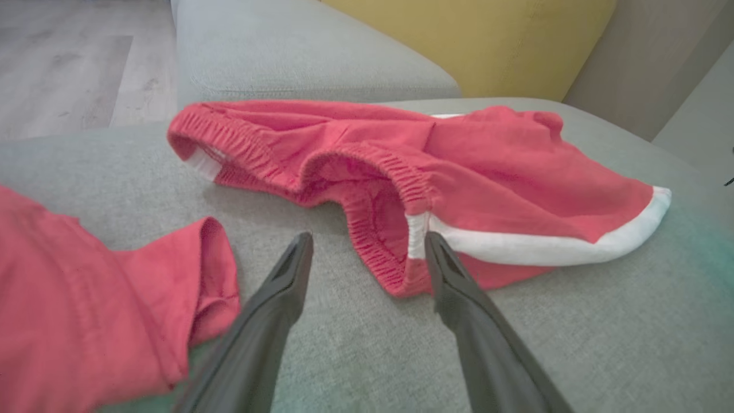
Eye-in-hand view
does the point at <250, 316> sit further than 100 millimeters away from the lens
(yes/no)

no

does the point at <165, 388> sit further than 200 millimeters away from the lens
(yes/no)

no

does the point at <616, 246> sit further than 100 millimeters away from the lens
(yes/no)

yes

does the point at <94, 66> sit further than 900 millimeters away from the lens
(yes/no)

yes

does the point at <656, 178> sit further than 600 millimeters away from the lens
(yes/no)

no

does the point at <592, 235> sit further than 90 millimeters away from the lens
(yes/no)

yes

